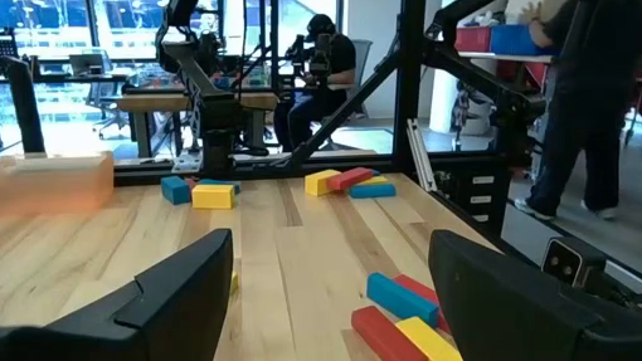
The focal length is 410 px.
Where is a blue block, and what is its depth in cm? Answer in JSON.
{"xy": [398, 299], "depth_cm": 37.7}
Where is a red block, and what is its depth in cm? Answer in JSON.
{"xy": [389, 344], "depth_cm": 32.5}
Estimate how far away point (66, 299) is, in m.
0.41
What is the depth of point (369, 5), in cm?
401.5
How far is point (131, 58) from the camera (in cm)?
375.6
